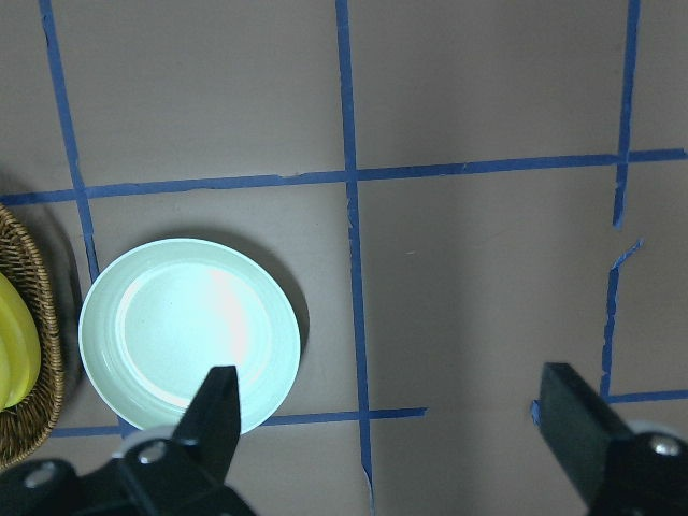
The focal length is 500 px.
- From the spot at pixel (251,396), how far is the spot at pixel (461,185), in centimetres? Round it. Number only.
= 27
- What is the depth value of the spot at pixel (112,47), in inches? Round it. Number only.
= 16
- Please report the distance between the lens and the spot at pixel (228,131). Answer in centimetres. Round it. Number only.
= 43
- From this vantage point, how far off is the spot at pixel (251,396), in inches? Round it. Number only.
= 19
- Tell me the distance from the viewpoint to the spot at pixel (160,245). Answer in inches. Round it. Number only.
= 17
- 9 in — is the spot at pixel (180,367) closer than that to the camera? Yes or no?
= no
